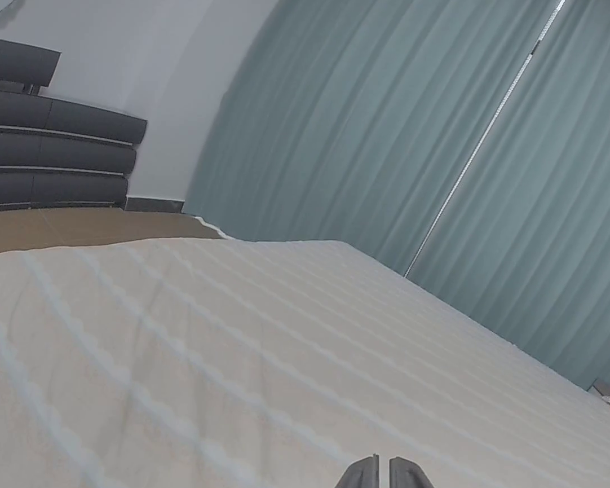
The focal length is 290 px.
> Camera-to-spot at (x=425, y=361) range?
491 millimeters
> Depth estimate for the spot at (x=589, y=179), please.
1061 millimeters
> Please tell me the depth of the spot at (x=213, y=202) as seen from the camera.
2084 millimeters
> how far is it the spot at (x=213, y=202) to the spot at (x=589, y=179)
2272 millimeters
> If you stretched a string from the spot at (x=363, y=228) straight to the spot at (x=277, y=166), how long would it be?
669 millimeters
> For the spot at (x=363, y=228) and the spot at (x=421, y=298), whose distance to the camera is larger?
the spot at (x=363, y=228)
